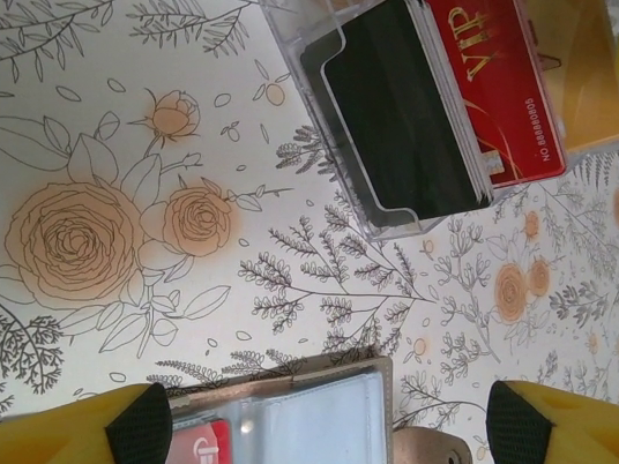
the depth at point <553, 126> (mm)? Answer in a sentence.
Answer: Measured from the camera, point <553, 126> is 177 mm away.
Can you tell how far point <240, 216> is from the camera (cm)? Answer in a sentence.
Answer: The camera sees point <240, 216> at a depth of 18.1 cm.
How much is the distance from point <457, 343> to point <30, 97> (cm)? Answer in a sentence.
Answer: distance from point <457, 343> to point <30, 97> is roughly 23.6 cm
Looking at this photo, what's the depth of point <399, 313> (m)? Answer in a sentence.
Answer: Seen from the camera, point <399, 313> lies at a depth of 0.232 m.
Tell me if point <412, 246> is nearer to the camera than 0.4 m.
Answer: yes
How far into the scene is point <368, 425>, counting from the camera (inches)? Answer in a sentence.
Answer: Point <368, 425> has a depth from the camera of 8.0 in.
